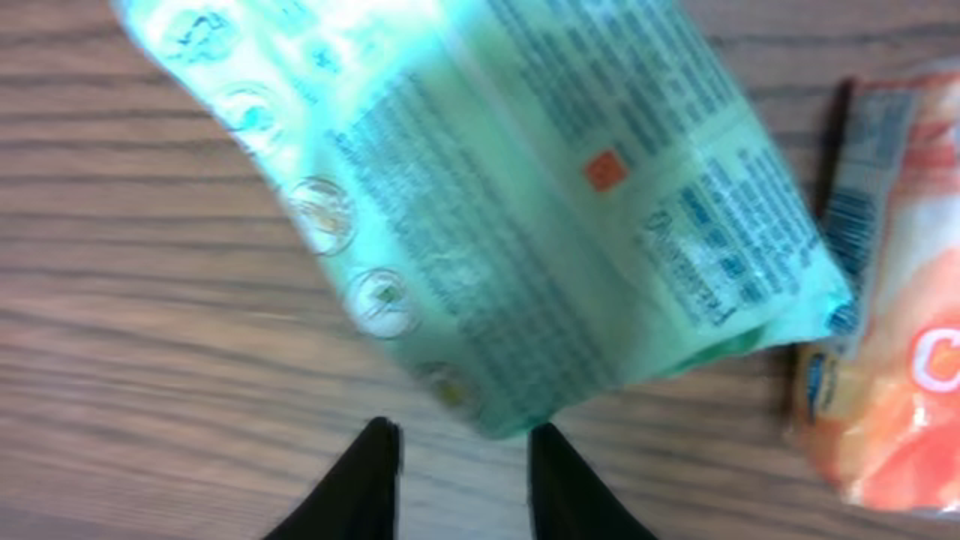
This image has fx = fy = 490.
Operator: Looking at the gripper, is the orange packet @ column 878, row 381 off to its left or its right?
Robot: right
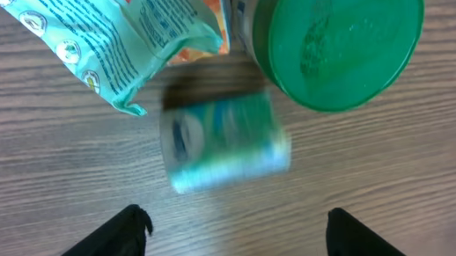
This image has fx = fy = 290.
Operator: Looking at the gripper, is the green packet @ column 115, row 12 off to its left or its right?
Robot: left
